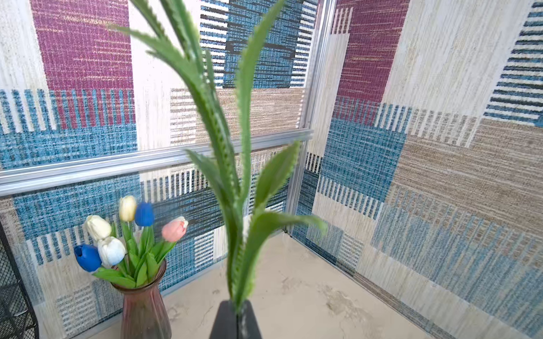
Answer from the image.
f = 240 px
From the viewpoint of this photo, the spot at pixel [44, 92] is 0.329 m away.
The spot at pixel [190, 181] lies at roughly 0.608 m from the camera.
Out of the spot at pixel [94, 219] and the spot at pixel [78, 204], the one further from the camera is the spot at pixel [78, 204].
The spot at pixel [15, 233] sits 0.360 m from the camera.
